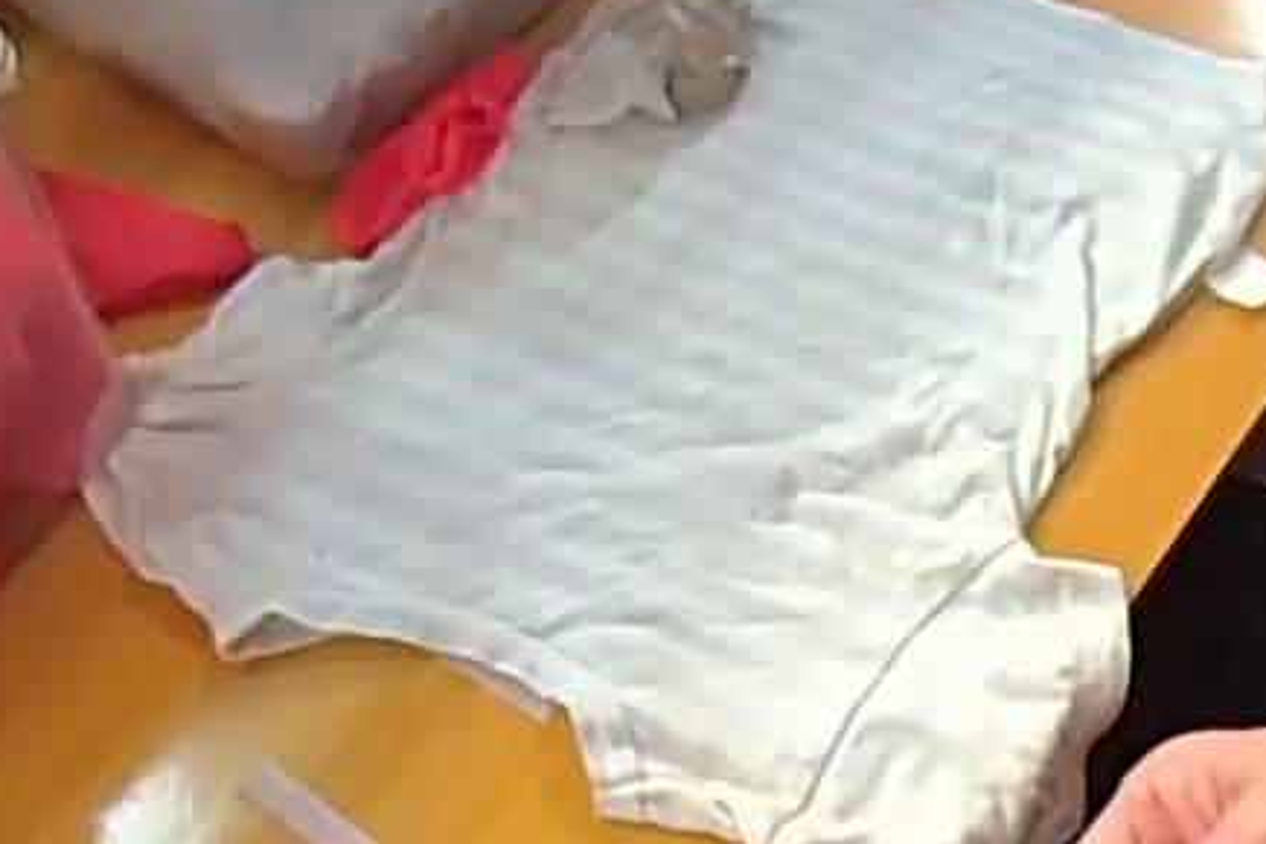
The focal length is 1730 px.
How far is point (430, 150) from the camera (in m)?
0.574
